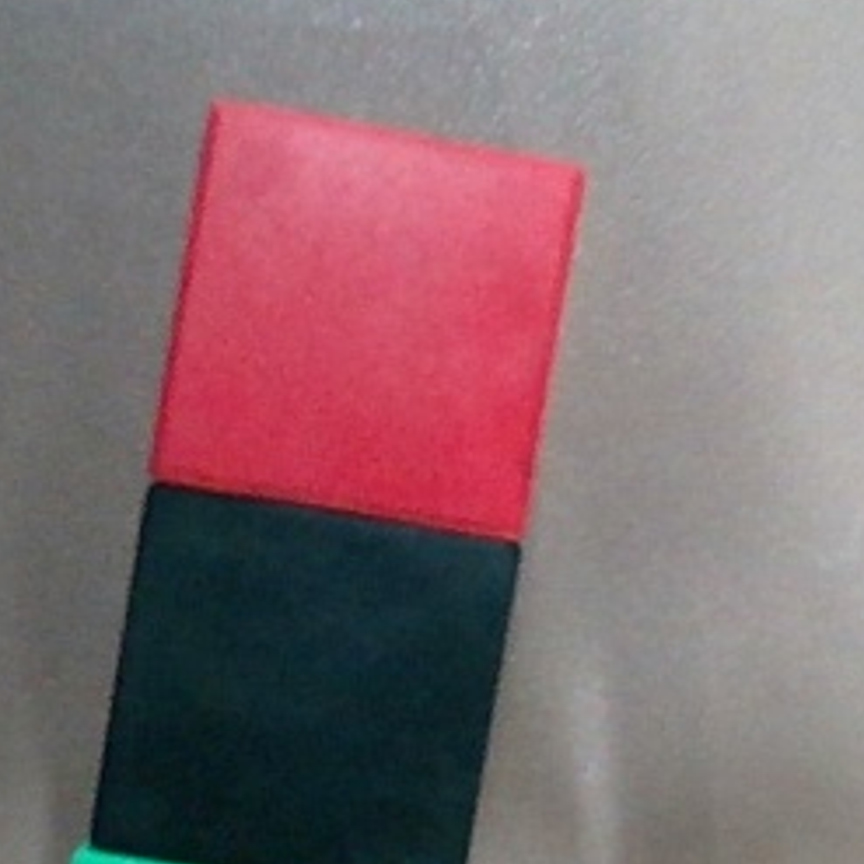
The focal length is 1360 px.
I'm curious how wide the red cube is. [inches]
1.2 inches.
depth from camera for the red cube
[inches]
4.5 inches.
